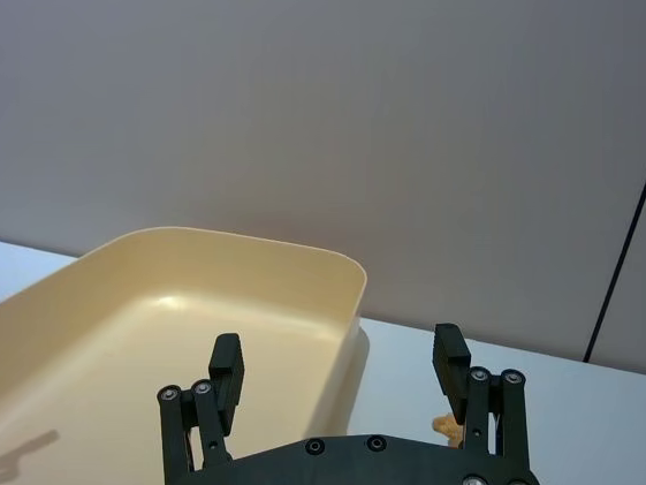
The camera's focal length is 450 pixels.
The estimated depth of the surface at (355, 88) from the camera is 40 cm.
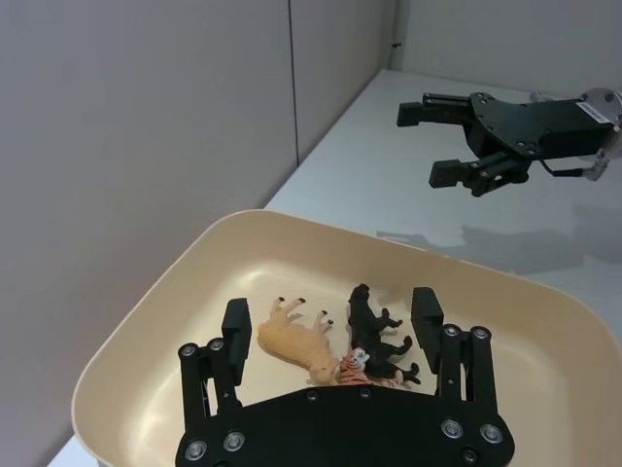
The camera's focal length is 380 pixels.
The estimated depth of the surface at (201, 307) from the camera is 36 cm.
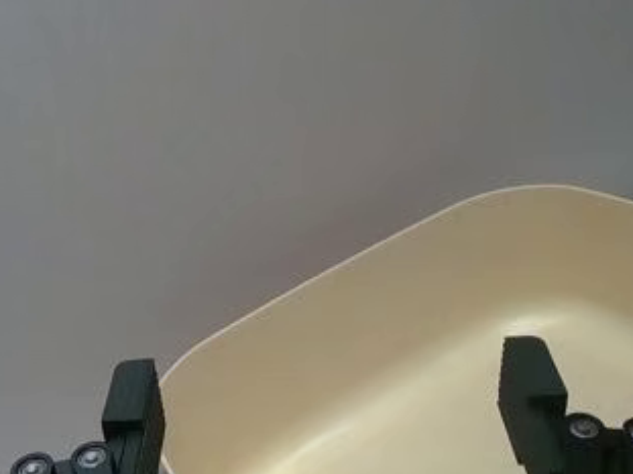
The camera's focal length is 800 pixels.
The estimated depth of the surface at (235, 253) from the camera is 40 cm.
